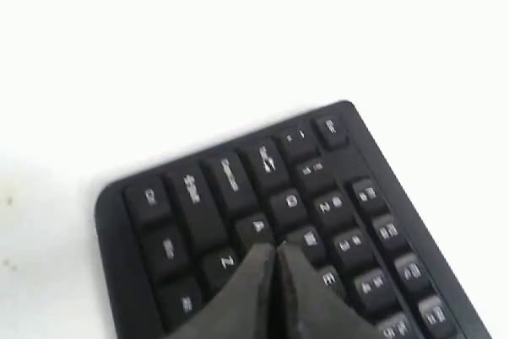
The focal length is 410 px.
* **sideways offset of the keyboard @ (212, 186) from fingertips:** 27mm to the left.
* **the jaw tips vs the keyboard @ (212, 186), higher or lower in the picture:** Lower.
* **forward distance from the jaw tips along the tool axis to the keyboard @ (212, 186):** 80mm.
